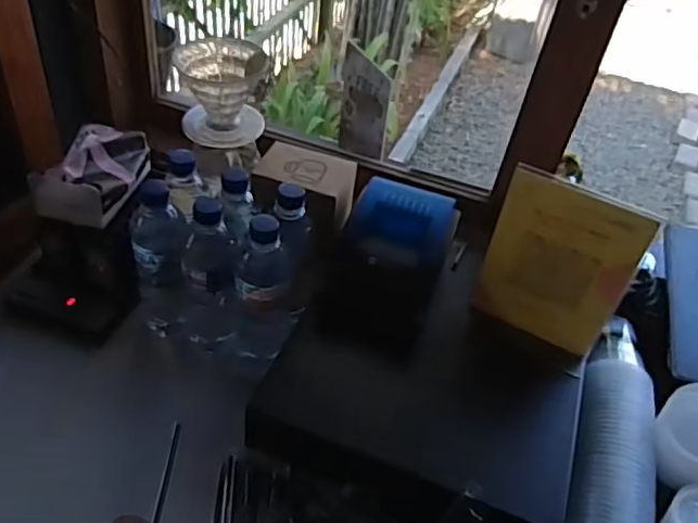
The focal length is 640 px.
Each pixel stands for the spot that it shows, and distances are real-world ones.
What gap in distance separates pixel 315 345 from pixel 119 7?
58.3 centimetres

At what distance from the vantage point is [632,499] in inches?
25.63

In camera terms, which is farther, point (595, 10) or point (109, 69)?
point (109, 69)

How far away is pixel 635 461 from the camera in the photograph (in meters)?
0.684

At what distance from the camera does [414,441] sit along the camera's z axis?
754 millimetres

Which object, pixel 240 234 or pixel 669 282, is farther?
pixel 669 282

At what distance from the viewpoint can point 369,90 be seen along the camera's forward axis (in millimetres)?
997

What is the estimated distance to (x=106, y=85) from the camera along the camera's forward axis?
981mm

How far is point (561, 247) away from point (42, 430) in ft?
2.162

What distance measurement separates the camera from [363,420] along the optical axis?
0.760 meters

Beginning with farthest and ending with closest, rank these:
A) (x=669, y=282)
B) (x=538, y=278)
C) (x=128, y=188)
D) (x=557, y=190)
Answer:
1. (x=669, y=282)
2. (x=128, y=188)
3. (x=538, y=278)
4. (x=557, y=190)

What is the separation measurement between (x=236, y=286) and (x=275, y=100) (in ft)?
5.600

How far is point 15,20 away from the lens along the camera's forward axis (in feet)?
2.522

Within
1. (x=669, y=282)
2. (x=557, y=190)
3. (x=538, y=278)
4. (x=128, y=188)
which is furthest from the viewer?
(x=669, y=282)

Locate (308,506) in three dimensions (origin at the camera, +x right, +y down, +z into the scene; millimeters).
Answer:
(-41, 251, 656)

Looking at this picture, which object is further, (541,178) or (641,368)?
(641,368)

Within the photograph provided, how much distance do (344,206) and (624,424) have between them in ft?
1.316

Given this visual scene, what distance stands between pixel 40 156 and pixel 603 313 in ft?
2.452

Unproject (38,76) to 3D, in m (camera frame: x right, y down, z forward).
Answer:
(-0.412, -0.246, 0.833)

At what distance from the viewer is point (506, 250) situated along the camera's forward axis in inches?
29.07

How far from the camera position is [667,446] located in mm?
708

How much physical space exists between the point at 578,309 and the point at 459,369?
0.527 ft

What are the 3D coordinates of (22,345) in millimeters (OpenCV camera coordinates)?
(-420, 108, 805)
